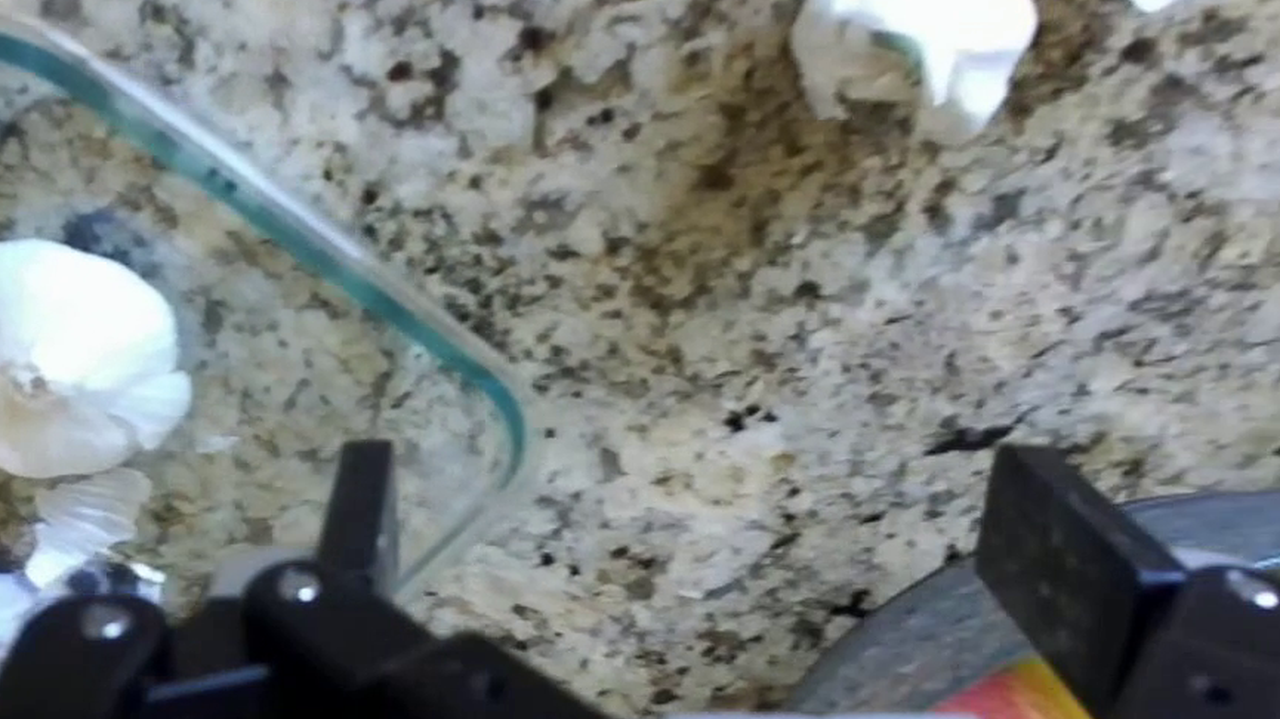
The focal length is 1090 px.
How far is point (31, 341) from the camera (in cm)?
24.7
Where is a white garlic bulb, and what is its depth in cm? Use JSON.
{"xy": [54, 379], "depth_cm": 24.5}
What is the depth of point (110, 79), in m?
0.203
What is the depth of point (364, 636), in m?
0.105
